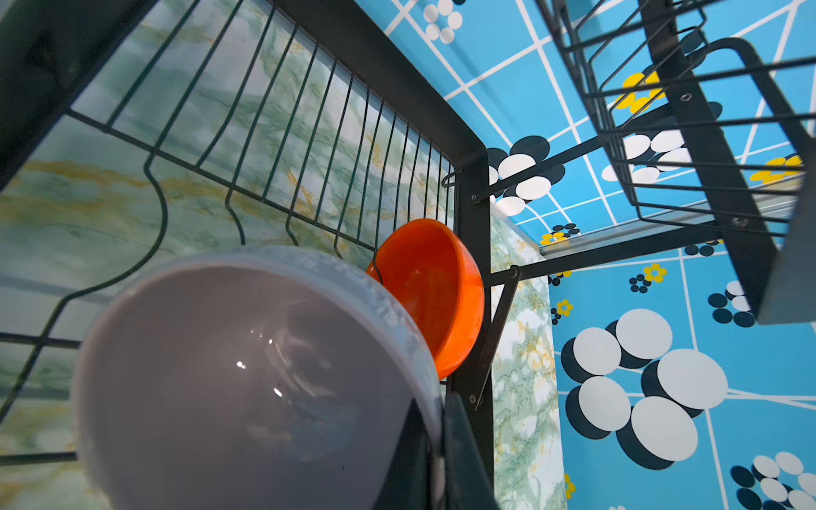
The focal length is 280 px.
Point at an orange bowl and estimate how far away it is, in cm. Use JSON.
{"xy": [426, 264], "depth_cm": 22.5}
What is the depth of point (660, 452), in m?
0.401
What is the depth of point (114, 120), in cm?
15.7
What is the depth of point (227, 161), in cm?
19.2
